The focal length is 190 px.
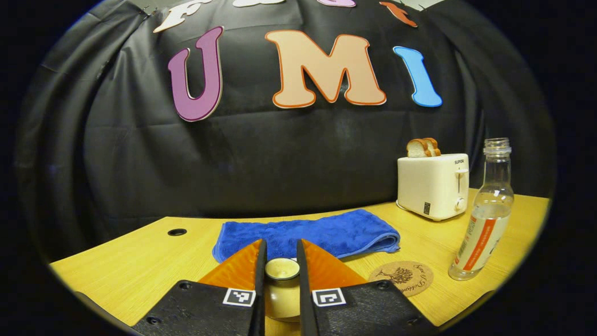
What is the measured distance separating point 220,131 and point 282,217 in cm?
32.9

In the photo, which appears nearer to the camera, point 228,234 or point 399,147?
point 228,234

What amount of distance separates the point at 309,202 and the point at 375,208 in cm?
20.0

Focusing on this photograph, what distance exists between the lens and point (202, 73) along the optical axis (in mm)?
432

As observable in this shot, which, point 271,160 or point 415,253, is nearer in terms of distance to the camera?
point 415,253

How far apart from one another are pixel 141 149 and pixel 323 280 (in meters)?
0.664

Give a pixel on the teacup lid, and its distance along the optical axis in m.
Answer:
(283,269), 0.113 m

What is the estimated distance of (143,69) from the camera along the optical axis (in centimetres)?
41.3

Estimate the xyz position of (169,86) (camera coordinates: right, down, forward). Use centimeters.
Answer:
(-42.6, -31.2, 44.2)

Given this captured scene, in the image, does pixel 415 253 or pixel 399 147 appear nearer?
pixel 415 253

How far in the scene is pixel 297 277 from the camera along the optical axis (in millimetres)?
106

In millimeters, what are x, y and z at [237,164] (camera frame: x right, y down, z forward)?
(-171, -12, 491)

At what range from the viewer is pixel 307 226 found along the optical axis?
1.115 ft

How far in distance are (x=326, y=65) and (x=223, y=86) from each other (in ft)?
1.038

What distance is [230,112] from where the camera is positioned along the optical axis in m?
0.468

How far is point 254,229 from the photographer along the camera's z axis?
1.121 feet

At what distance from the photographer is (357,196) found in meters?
0.528

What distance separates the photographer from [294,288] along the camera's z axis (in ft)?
0.328
